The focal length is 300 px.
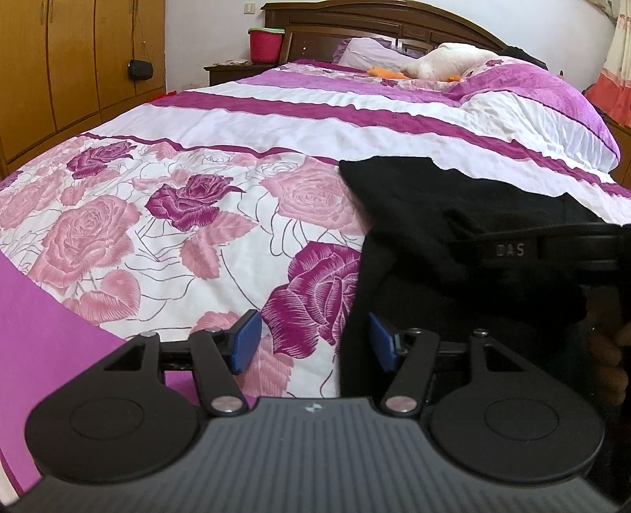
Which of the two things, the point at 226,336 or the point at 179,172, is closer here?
the point at 226,336

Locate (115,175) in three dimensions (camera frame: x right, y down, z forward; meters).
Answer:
(-0.237, -0.086, 0.284)

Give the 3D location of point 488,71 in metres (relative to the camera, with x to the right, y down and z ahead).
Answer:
(0.728, -0.744, 0.922)

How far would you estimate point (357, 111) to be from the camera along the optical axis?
0.60 metres

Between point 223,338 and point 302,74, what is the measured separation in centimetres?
137.2

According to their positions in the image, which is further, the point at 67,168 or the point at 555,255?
the point at 67,168

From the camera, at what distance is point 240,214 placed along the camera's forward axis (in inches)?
8.83

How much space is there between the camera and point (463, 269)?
17.6 centimetres

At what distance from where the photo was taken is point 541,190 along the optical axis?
35.9 cm

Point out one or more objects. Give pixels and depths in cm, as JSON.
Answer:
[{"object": "bed cover", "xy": [177, 205], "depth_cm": 24.2}, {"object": "red bucket", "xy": [265, 43], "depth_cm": 160.4}, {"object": "black garment", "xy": [426, 220], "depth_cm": 22.3}, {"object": "white plush toy", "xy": [445, 65], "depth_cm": 120.2}]

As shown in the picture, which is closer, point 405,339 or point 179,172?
point 405,339

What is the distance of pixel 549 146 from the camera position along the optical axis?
2.131ft

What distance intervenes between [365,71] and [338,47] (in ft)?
1.39

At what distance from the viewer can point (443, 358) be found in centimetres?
9.1

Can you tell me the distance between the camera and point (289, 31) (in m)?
1.63

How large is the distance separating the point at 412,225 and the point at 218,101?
611mm

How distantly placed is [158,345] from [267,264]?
0.11 m

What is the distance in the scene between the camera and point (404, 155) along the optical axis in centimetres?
38.4
